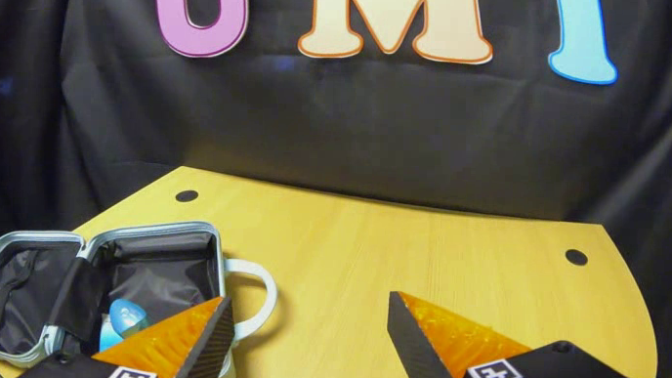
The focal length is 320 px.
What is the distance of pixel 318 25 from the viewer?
0.512 metres

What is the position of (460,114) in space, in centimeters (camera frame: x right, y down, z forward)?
(23.9, -15.5, 54.3)

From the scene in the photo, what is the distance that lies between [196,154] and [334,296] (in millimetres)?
552

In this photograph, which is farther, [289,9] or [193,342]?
[289,9]

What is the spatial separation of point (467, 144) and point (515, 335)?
1.322 ft

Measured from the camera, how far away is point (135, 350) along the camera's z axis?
0.082 m

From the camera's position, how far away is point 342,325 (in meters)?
0.392

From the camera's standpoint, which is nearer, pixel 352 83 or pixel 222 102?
pixel 352 83

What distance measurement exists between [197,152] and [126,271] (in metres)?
0.426

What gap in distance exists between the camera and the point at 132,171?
2.713 ft

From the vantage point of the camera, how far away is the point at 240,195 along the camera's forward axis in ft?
2.240

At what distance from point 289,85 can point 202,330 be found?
0.564 m

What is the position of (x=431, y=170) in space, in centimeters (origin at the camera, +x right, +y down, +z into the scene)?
(19.4, -4.0, 61.2)

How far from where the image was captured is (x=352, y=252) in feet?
1.745

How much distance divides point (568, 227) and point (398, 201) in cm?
43.1

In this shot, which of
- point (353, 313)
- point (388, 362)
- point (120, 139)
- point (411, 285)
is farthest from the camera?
point (120, 139)

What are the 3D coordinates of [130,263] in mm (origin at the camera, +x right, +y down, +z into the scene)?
(-340, 150, 428)

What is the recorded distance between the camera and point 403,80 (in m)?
0.535

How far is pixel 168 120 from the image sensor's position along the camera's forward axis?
70.4 cm

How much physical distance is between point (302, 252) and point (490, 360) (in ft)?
1.529

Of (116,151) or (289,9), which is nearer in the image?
(289,9)

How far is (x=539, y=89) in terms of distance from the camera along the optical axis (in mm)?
483

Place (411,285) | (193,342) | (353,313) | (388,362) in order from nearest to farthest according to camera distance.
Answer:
1. (193,342)
2. (388,362)
3. (353,313)
4. (411,285)
